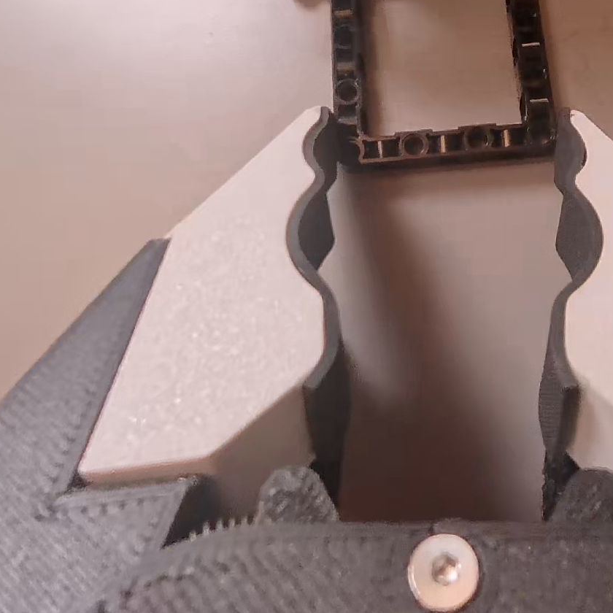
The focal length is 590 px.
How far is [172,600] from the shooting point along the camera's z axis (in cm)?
5.9

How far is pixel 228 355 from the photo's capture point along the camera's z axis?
0.268 feet

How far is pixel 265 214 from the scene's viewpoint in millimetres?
101

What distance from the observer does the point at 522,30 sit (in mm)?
135

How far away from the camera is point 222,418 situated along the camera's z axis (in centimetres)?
7.5

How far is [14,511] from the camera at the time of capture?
7.2cm

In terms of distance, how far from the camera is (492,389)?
140mm

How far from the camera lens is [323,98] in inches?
6.11

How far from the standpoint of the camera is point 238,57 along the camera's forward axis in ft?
0.532
